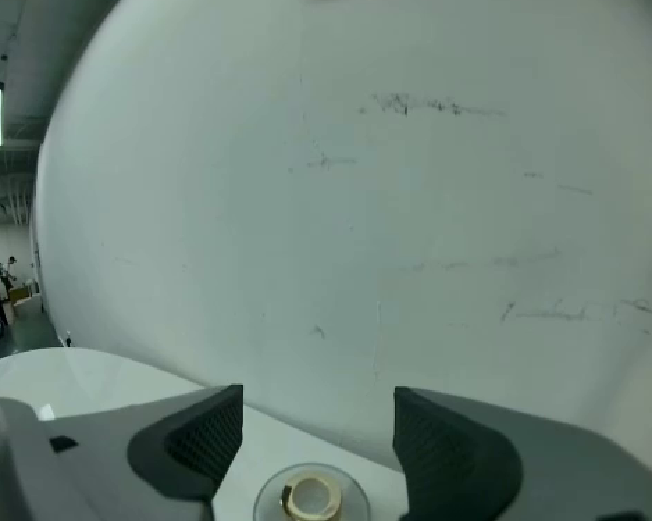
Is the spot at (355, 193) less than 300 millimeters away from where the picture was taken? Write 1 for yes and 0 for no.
1

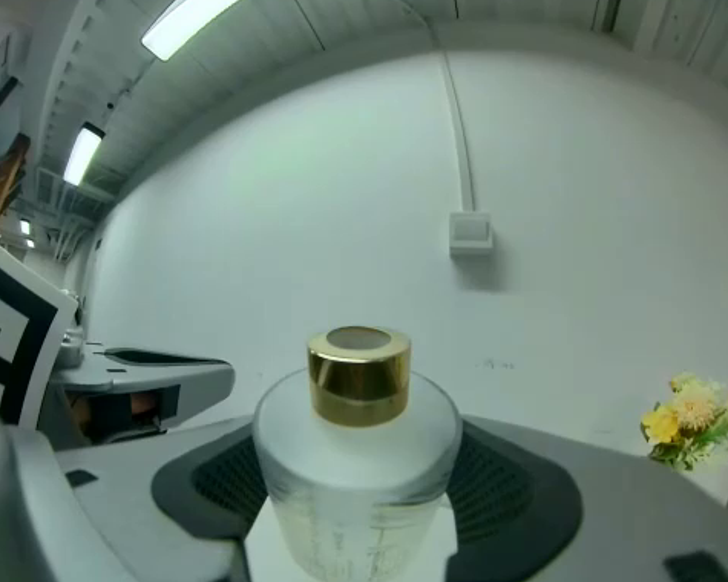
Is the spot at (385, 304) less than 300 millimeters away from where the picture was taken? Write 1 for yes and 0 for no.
0

